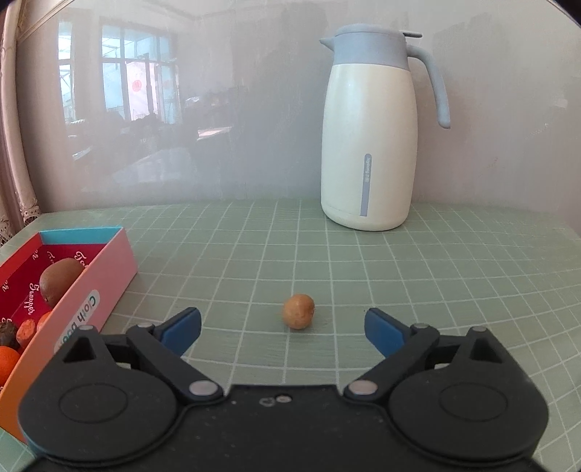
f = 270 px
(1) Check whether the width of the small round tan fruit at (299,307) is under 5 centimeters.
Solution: Yes.
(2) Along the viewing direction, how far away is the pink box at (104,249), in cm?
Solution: Roughly 20.7 centimeters.
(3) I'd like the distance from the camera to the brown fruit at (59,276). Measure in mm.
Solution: Roughly 195 millimeters.
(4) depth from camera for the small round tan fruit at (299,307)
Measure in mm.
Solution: Roughly 193 millimeters.
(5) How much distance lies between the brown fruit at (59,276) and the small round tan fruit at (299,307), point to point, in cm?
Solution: Roughly 23.2 centimeters.
